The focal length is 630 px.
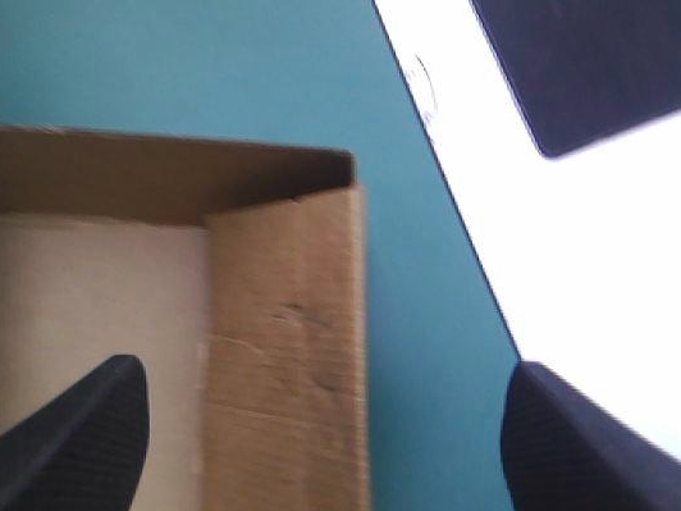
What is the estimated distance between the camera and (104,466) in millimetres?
101

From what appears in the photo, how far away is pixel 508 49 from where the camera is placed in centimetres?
36.6

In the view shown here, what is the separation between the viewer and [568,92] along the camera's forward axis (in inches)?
14.20

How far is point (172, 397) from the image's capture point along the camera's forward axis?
333 mm

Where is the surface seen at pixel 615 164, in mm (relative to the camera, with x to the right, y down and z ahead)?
(150, -50, 353)

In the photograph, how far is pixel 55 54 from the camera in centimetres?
36.8

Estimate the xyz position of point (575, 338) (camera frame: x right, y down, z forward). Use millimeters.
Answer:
(122, 43, 338)

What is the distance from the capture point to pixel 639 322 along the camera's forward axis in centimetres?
33.9

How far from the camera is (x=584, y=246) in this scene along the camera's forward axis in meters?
0.346

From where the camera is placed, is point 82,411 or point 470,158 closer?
point 82,411

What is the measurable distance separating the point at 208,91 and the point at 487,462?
0.254 m

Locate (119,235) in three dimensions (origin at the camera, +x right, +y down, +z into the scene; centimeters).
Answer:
(-12.2, -1.1, 34.6)

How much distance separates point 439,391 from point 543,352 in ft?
0.189

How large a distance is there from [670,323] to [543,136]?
0.118 metres

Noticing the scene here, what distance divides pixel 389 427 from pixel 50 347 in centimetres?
18.5

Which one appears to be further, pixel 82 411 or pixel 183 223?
pixel 183 223

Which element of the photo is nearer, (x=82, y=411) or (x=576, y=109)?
(x=82, y=411)

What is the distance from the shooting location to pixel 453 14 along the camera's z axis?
370mm

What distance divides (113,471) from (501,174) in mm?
291

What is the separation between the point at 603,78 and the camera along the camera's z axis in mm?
362

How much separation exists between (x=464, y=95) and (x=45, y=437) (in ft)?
1.045
